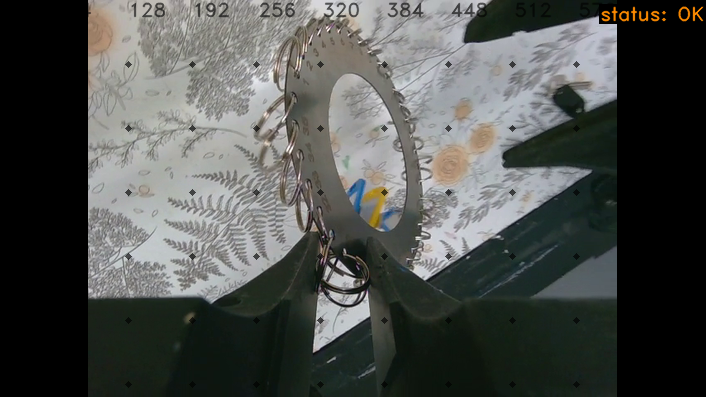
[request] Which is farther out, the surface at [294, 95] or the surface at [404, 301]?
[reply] The surface at [294, 95] is deeper.
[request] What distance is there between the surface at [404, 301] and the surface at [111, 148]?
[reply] My estimate is 0.265 m.
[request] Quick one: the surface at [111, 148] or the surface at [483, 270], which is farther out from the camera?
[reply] That's the surface at [483, 270].
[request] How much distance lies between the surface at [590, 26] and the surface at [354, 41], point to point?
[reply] I'd say 0.287 m.
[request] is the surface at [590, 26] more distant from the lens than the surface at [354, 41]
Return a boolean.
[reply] true
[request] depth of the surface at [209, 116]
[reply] Its depth is about 0.254 m.
